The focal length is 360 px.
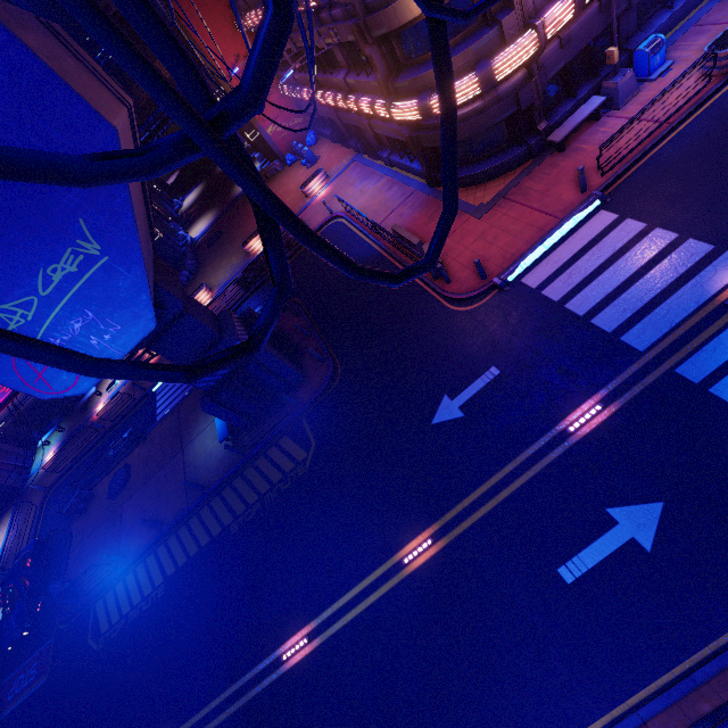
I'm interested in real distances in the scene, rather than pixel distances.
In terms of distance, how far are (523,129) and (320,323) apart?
12.8 m

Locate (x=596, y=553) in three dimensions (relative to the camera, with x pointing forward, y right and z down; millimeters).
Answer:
(8758, 5597, 4557)

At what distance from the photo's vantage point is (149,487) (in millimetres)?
20094

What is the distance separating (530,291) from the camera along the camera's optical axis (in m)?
13.3

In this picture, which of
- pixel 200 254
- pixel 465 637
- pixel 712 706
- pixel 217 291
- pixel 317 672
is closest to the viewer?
pixel 712 706

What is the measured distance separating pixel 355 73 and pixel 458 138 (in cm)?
712

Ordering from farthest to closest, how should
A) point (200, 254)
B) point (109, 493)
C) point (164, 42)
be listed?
1. point (200, 254)
2. point (109, 493)
3. point (164, 42)

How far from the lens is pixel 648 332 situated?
34.4ft

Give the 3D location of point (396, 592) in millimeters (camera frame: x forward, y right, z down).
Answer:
(10766, 959, 6745)

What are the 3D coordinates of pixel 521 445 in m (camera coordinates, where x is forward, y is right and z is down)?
(10.88, 4.71, 2.43)

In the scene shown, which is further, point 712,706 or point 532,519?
point 532,519

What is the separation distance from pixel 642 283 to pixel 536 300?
9.88ft

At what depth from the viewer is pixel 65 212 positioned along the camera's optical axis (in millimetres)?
8352

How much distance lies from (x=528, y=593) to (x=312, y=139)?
1404 inches

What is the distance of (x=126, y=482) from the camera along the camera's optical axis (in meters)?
21.6

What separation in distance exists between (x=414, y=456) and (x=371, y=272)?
1152 cm

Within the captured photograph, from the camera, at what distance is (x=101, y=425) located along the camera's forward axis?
87.9 ft

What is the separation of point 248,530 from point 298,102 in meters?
33.0

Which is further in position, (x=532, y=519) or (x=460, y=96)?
(x=460, y=96)

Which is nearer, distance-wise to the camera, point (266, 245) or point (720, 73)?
point (266, 245)

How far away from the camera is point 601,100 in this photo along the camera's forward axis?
48.5 feet

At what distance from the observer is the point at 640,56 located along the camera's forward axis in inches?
572

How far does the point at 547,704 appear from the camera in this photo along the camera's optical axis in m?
7.96
